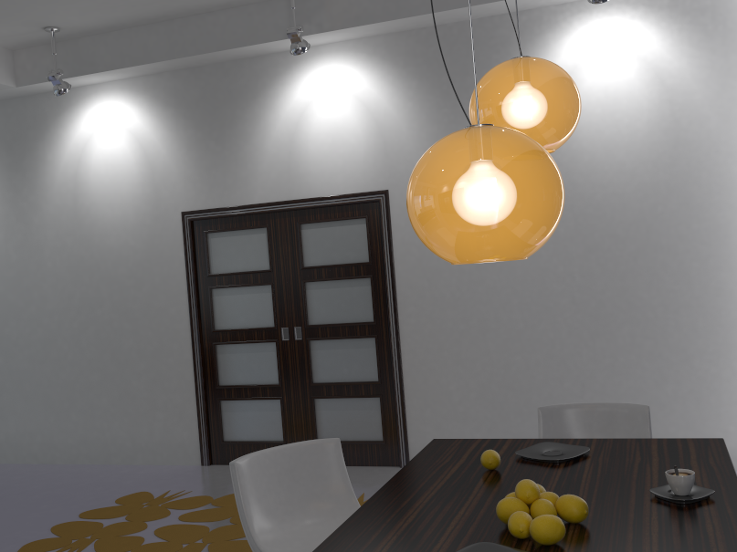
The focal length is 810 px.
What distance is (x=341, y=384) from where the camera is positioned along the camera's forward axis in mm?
6172

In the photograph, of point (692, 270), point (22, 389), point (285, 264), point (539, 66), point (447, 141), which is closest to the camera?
point (447, 141)

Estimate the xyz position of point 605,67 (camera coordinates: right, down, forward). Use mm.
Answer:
(1594, -1404, 5427)

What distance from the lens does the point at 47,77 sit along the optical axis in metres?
6.11

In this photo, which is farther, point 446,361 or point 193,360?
point 193,360

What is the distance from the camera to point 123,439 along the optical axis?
22.4 feet

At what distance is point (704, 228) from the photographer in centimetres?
527

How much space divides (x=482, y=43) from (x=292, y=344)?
8.71 ft

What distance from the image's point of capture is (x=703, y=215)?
527 cm

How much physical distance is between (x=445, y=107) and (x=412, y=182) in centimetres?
415

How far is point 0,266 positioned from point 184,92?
2.35m

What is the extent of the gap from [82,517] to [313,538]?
2.79 m

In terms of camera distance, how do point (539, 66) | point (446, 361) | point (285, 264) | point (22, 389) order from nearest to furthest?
point (539, 66)
point (446, 361)
point (285, 264)
point (22, 389)

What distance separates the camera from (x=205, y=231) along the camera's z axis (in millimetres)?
6502

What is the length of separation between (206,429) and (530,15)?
4.01m

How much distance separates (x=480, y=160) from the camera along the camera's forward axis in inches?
66.6

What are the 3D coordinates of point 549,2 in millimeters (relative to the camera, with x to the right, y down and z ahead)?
(1224, -1855, 5447)

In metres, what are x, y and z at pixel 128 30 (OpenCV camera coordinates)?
(-1.87, -1.91, 6.29)

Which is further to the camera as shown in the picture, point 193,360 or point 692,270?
point 193,360

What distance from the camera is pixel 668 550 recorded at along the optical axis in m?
1.99

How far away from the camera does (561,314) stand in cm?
560

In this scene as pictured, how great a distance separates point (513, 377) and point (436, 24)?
8.45 ft

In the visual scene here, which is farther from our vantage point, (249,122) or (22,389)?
(22,389)
